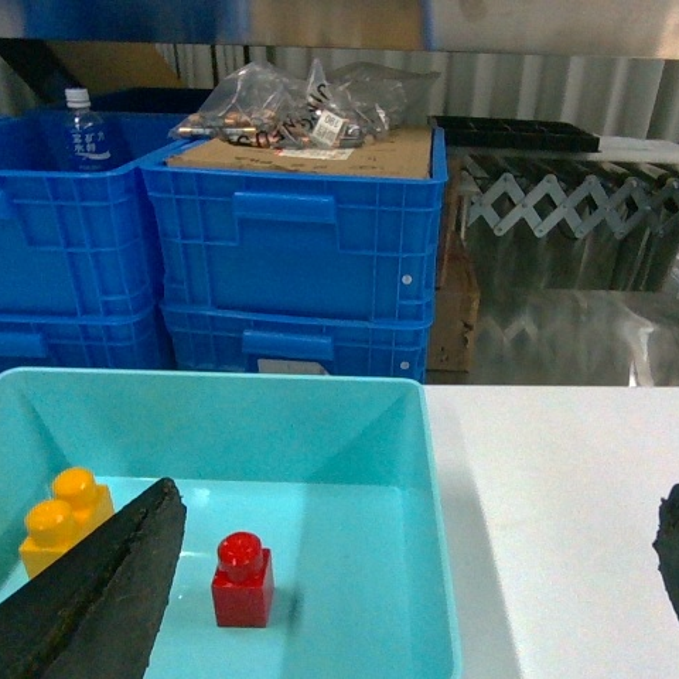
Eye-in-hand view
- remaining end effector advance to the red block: 143 mm
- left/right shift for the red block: left: 83 mm
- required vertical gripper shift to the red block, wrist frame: down: 214 mm
